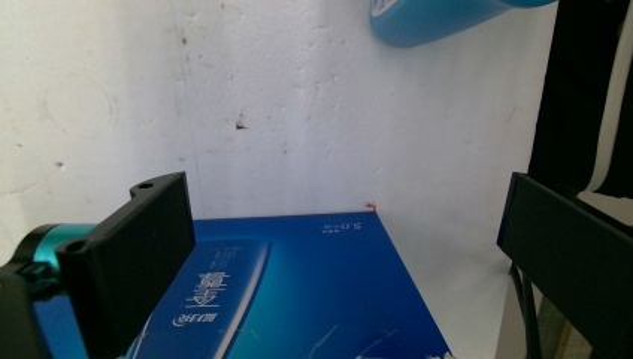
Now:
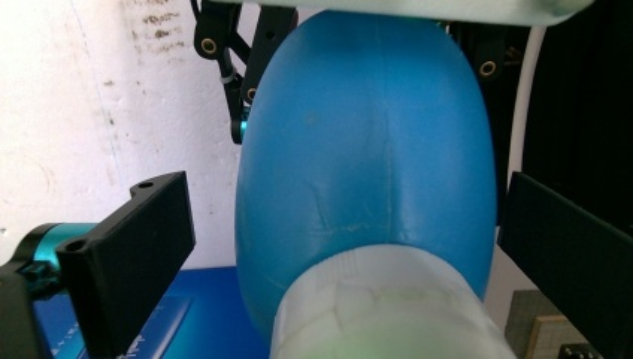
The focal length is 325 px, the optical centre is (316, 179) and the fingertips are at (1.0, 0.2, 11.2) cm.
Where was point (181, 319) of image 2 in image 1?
[265, 258]
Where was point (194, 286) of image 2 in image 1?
[268, 231]
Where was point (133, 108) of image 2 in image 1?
[209, 25]
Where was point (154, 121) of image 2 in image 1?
[231, 42]
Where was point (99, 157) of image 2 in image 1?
[167, 83]
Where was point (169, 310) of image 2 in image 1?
[248, 251]
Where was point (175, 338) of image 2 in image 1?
[265, 275]
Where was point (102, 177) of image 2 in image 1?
[169, 106]
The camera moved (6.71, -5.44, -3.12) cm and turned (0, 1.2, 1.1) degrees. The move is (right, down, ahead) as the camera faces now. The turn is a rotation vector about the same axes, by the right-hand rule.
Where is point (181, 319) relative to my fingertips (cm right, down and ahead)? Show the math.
Match in image 1: (265, 258)
Lens distortion: small
Corrected for the turn = (265, 258) rotated by (0, -1.2, -1.1) degrees = (260, 259)
Parallax in x = 260 - 181 = 79 px
Pixels from centre = 260 - 316 = -56 px
Depth = (focal length * move right - pixels from centre * move ahead) / parallax = (325 * 6.71 - (-56) * (-3.12)) / 79 = (2180.75 - 174.72) / 79 = 2006.03 / 79 = 25.4 cm
Right of the camera = (x - centre x) * depth / focal length = (181 - 316) * 25.4 / 325 = -10.6 cm
Down from the camera = (y - centre y) * depth / focal length = (319 - 179) * 25.4 / 325 = 10.9 cm
Offset = (right, down, depth) - fingertips = (-10.6, 10.9, 25.4) - (1.0, 0.2, 11.2) = (-11.6, 10.7, 14.2) cm
Is that point where the fingertips would close? no
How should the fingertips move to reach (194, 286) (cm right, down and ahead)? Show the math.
Match in image 1: (268, 231)
Lens distortion: small
Corrected for the turn = (268, 231) rotated by (0, -1.2, -1.1) degrees = (262, 232)
Parallax in x = 262 - 194 = 68 px
Pixels from centre = 262 - 316 = -54 px
Depth = (focal length * move right - pixels from centre * move ahead) / parallax = (325 * 6.71 - (-54) * (-3.12)) / 68 = (2180.75 - 168.48) / 68 = 2012.27 / 68 = 29.6 cm
Right of the camera = (x - centre x) * depth / focal length = (194 - 316) * 29.6 / 325 = -11.1 cm
Down from the camera = (y - centre y) * depth / focal length = (286 - 179) * 29.6 / 325 = 9.7 cm
Offset = (right, down, depth) - fingertips = (-11.1, 9.7, 29.6) - (1.0, 0.2, 11.2) = (-12.1, 9.5, 18.4) cm
Is that point where the fingertips would close? no
